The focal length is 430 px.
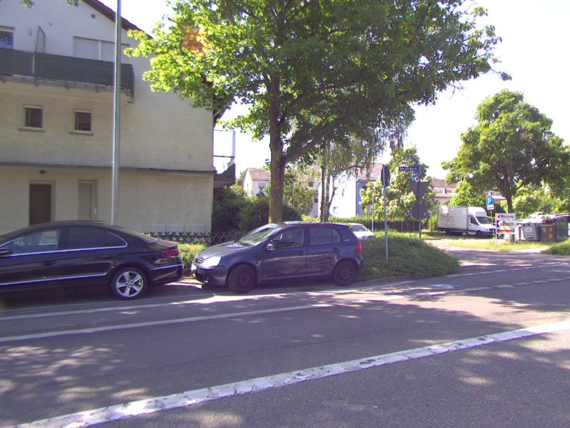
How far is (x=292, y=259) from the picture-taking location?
390 inches

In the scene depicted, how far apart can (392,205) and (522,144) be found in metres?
16.6

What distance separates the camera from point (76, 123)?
19937 millimetres

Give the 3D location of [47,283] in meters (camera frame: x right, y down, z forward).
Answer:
(-4.15, 1.18, 8.20)

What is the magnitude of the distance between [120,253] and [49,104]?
1126 cm

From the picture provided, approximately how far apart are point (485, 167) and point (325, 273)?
19252 millimetres

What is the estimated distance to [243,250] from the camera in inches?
376

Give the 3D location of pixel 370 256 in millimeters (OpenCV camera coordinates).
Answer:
(2487, 1171, 12244)

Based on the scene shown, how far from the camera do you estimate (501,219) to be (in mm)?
25372

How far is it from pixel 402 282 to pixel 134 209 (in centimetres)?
1196

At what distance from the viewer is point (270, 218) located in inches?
518

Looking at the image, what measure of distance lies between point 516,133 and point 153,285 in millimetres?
22898

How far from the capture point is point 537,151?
2590 cm

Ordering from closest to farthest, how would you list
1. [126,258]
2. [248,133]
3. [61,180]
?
[126,258], [248,133], [61,180]

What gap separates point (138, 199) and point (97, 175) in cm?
166

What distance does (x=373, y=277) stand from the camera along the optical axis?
11050mm

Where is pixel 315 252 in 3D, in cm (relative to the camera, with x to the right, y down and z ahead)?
(74, 86, 1014)

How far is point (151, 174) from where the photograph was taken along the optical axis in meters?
18.3

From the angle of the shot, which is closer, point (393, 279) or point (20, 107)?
point (393, 279)

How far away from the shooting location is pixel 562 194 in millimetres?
56324

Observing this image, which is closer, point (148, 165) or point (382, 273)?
point (382, 273)

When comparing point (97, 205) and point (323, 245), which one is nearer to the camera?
point (323, 245)

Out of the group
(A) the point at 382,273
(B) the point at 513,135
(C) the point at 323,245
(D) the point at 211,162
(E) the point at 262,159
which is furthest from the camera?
(B) the point at 513,135
